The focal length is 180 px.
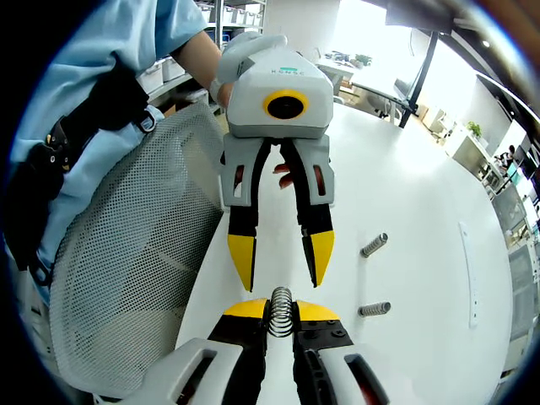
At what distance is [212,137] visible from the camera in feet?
0.861

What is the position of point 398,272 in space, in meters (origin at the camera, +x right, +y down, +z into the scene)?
(0.199, 0.093, 0.237)

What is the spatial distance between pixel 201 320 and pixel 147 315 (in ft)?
0.243

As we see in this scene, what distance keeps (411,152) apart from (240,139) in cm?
59.6

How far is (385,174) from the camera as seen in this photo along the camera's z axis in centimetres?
36.4

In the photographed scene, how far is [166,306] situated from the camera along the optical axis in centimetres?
19.3

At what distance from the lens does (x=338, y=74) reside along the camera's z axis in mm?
1486

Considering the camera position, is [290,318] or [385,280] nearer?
[290,318]

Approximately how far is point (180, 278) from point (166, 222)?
85 millimetres

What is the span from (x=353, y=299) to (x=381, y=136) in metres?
0.514

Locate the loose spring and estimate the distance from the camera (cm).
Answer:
[282, 309], 10.2 cm

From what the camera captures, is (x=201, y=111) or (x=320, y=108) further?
(x=201, y=111)

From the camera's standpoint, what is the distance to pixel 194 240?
0.262m

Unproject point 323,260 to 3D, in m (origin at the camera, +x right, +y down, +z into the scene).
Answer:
(0.038, 0.036, 0.142)

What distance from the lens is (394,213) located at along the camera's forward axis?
0.303 metres

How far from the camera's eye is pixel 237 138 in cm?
13.8

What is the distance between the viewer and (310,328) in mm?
77

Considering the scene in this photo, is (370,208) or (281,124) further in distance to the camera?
(370,208)
